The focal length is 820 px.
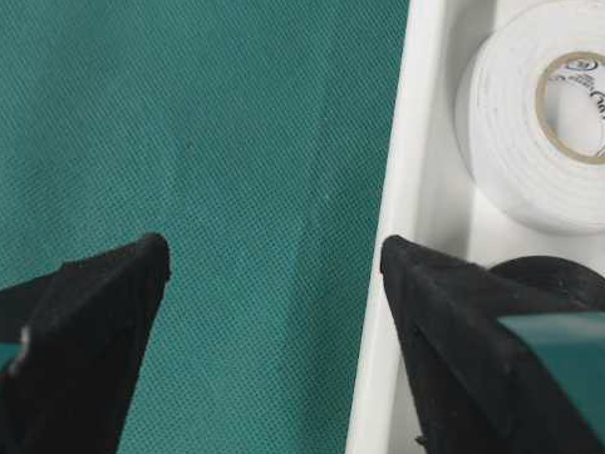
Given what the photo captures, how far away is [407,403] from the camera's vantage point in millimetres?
248

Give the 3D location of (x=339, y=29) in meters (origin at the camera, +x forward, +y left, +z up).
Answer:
(0.269, -0.012, 0.065)

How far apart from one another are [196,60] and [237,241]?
0.193ft

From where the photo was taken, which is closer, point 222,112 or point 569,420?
point 569,420

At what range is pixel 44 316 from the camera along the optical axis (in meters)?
0.102

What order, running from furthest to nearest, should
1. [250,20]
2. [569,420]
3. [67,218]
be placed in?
[250,20], [67,218], [569,420]

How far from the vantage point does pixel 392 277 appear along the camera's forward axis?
152 millimetres

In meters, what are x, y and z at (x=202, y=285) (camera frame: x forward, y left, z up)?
(0.244, 0.030, -0.017)

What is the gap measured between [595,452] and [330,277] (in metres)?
0.176

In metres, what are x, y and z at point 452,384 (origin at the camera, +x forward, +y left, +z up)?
(0.124, -0.023, -0.024)

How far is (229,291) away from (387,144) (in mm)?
70

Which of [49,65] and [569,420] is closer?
[569,420]

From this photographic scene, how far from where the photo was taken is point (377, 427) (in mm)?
208

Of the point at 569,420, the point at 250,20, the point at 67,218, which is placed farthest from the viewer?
the point at 250,20

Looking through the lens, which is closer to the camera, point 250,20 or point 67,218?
point 67,218

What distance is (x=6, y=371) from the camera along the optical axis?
0.283ft

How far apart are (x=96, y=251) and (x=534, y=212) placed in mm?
133

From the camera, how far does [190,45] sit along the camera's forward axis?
257 mm

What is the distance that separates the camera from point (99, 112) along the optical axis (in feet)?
0.812

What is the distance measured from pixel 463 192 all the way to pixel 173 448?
12.0 centimetres

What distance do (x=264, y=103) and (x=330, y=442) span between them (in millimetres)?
107

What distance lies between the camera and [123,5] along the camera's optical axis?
0.255 metres

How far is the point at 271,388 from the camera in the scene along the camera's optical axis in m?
0.243
